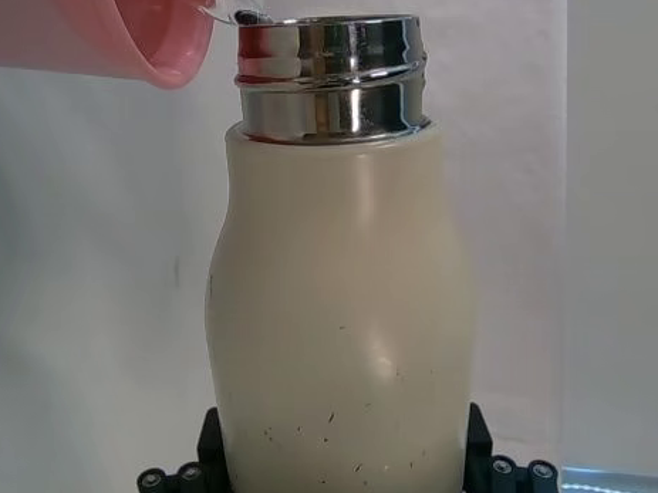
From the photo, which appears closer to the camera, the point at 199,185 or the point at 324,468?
the point at 324,468

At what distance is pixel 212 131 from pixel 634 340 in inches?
21.12

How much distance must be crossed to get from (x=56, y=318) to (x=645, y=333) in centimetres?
64.0

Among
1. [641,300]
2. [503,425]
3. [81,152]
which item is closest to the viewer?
[81,152]

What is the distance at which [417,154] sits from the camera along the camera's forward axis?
0.365ft

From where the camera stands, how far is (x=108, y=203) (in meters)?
0.265

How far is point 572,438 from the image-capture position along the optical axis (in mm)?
675

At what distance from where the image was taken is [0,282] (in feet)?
0.631

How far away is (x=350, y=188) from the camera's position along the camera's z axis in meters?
0.108

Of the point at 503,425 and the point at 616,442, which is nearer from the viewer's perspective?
the point at 503,425

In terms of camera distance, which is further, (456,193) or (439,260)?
(456,193)

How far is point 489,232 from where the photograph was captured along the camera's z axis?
558mm

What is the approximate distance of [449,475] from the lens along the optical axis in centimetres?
14.1

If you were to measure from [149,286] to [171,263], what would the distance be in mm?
32

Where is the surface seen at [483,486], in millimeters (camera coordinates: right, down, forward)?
(41, 63, 148)

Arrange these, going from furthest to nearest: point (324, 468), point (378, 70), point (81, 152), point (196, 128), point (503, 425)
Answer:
point (503, 425)
point (196, 128)
point (81, 152)
point (324, 468)
point (378, 70)

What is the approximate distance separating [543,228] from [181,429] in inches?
15.25

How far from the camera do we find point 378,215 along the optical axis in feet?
0.362

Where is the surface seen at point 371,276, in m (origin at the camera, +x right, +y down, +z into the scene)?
(0.008, 0.006, 0.112)

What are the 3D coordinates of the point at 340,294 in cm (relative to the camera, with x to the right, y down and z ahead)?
(0.2, 1.0, 11.2)

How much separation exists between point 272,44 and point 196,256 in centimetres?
29.9

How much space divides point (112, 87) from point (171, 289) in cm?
13.1

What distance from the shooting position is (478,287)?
0.553 metres
